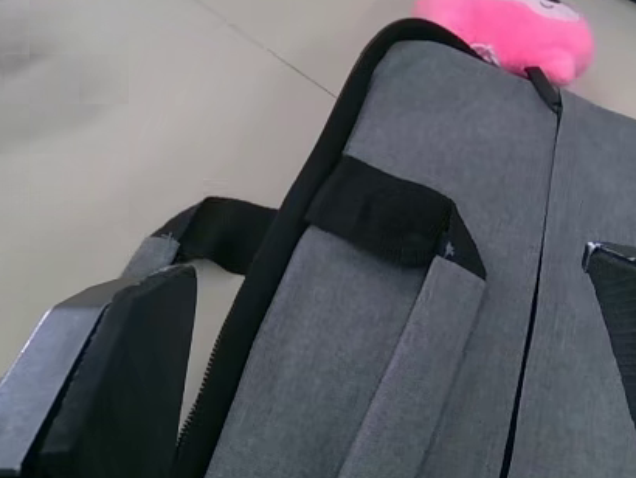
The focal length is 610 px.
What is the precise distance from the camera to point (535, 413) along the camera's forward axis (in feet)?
0.638

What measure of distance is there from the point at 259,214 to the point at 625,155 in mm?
171

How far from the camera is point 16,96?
295 mm

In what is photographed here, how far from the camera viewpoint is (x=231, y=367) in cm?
18.8

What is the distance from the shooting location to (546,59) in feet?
1.024

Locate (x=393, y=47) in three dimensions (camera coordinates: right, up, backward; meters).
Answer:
(0.036, 0.092, -0.290)

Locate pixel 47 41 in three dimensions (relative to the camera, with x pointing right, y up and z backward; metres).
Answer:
(-0.143, 0.104, -0.320)

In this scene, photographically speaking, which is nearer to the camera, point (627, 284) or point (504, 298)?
point (627, 284)

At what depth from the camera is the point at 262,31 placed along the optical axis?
354 mm

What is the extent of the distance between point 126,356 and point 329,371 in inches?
4.99

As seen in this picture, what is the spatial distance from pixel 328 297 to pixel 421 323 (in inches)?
1.25

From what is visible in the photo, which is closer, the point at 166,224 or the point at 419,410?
the point at 419,410

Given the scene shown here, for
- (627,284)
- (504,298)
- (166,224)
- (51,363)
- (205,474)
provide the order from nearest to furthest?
(51,363) < (627,284) < (205,474) < (504,298) < (166,224)

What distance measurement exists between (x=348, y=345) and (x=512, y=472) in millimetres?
62

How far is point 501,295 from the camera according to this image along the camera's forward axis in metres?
0.215

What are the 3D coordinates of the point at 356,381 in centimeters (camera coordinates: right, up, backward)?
(1.2, -4.4, -19.1)

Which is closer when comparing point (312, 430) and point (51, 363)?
point (51, 363)

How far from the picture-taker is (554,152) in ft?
0.874

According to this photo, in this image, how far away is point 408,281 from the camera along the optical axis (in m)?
0.213

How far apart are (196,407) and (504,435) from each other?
0.094 m

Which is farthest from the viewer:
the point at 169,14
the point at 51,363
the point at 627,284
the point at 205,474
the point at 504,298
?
the point at 169,14

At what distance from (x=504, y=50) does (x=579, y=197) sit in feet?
0.329

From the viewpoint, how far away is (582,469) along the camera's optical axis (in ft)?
0.623
